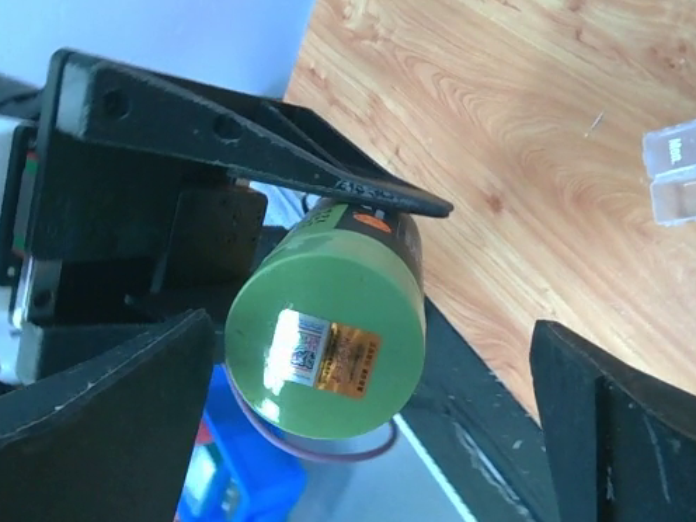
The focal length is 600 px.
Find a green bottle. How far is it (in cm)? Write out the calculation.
Pixel: (327, 310)
Endpoints: (228, 319), (424, 319)
Size in the image = 424 - 228 = 196 px
Real size: about 4.8 cm
Distance from the camera = focal length * real size / size in the image = 600 * 4.8 / 196 = 14.7 cm
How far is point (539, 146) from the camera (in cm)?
45.9
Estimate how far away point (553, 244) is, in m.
0.455
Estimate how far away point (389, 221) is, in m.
0.194
